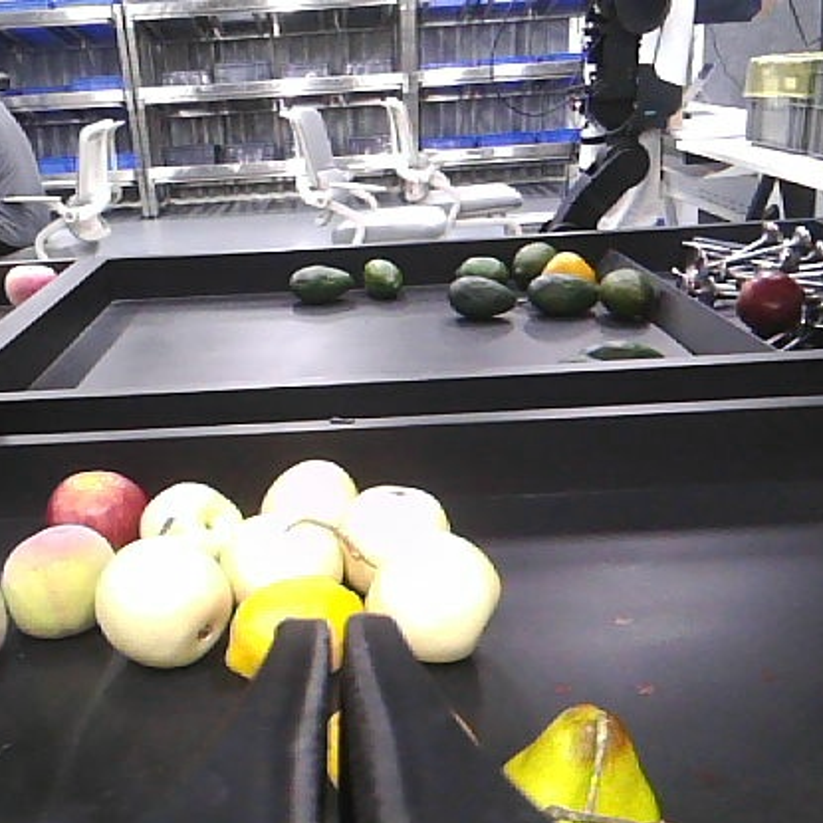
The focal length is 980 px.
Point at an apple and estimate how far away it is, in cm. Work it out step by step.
Position in the image: (163, 593)
Edge pixels: (107, 564), (218, 638)
Span in pixels = sqrt((218 - 107)^2 + (638 - 564)^2) = 133 px
Physical span ≈ 8.5 cm
Distance = focal length * physical span / span in pixels = 980 * 8.5 / 133 = 62.6 cm
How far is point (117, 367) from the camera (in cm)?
126.0
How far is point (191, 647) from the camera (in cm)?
62.1
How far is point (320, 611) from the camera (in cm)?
58.9
